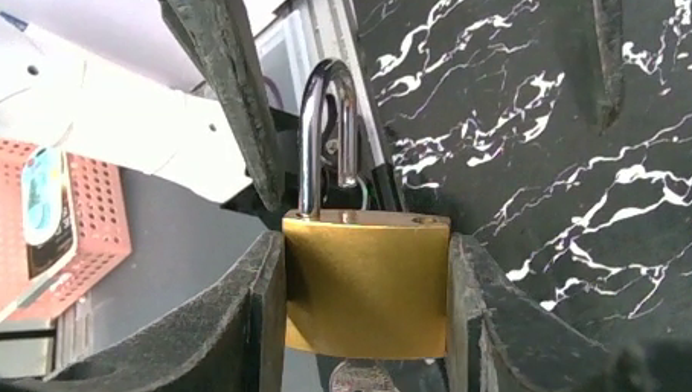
How far away does the point at (182, 73) sit from the point where this was shot?
~867mm

depth from camera for the point at (570, 319)
~448mm

Which of the point at (407, 131) and the point at (308, 3) is at the greater distance from the camera?
The point at (308, 3)

Could you estimate how far the point at (529, 226) is from the camera?
~491mm

Depth estimate for the point at (140, 221), please.
~889mm

If I drew a straight line from the point at (140, 221) to the point at (529, 226), how long would it be?
~566mm

For this image, determine the depth of the point at (284, 99).
~754mm

